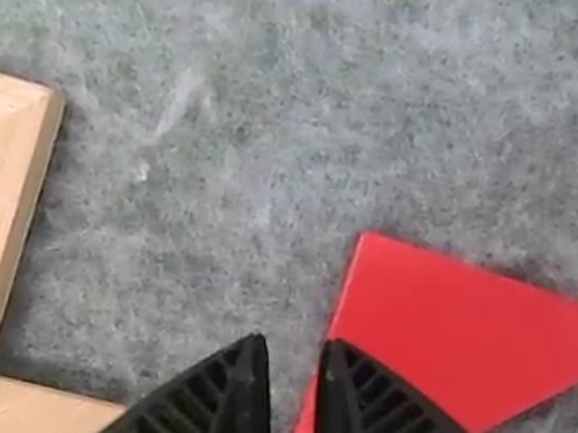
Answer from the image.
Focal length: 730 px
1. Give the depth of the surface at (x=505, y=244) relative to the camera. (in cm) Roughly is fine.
16 cm
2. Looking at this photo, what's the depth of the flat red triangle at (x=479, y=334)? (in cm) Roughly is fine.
15 cm
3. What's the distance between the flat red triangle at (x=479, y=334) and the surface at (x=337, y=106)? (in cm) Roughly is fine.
6 cm
